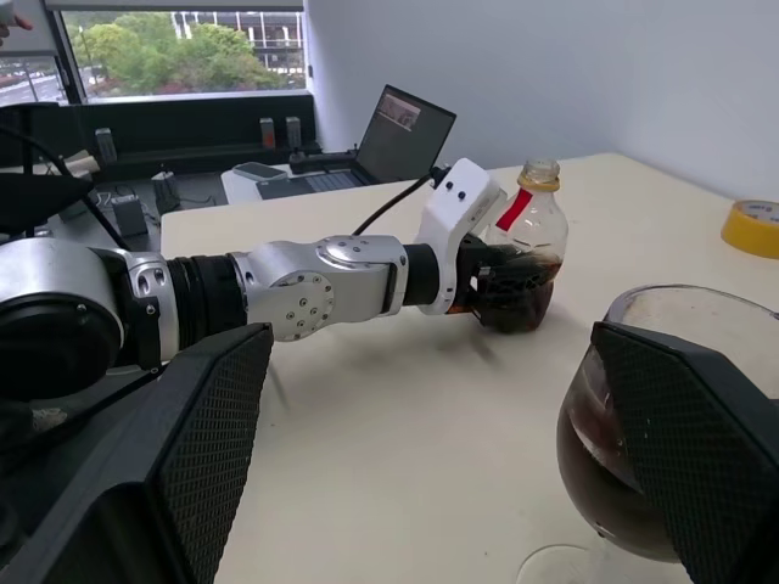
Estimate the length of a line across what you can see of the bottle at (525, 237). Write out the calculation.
Physical size: about 14.5 cm
Opposite edges: (507, 331), (541, 160)
Size in pixels = sqrt((541 - 507)^2 + (331 - 160)^2) = 174 px
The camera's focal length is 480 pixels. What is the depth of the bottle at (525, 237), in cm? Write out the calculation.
Distance = focal length * physical size / size in pixels = 480 * 14.5 / 174 = 40.0 cm
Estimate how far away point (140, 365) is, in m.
0.277
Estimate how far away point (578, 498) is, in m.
0.186
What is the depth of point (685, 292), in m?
0.180
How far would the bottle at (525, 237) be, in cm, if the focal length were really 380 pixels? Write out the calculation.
Distance = focal length * physical size / size in pixels = 380 * 14.5 / 174 = 31.7 cm
